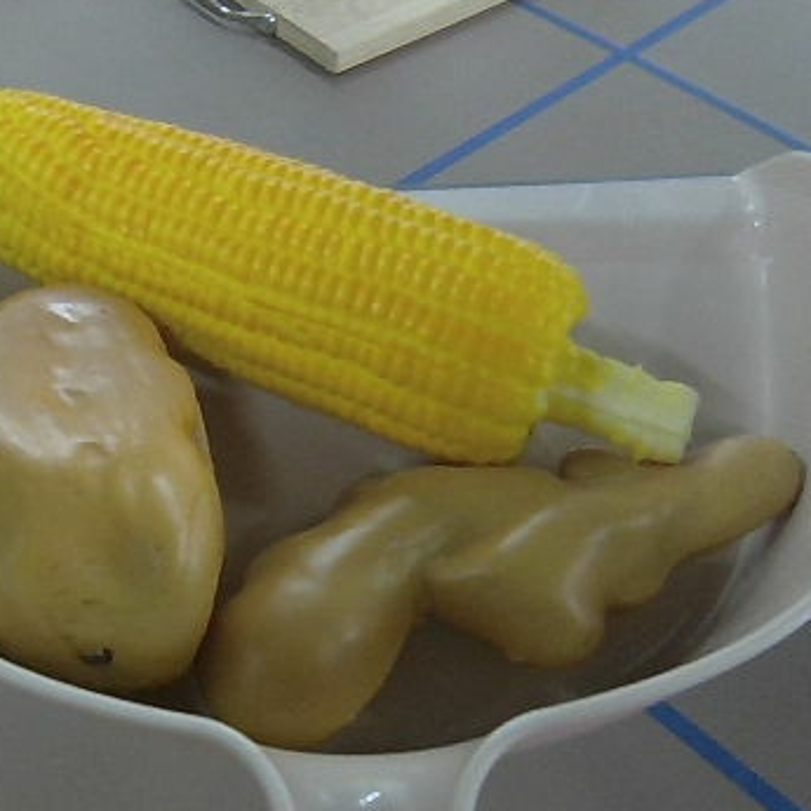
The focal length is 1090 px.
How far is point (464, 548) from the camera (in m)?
0.201
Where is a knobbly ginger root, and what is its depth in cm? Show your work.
Pixel: (520, 553)
Edge pixels: (201, 657), (801, 468)
Size in pixels = √((801 - 201)² + (657 - 468)²) = 629 px
Actual size ≈ 12.3 cm
Depth = focal length × actual size / size in pixels = 1090 × 12.3 / 629 = 21.3 cm
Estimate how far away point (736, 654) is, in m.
0.167
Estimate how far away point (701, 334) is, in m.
0.242
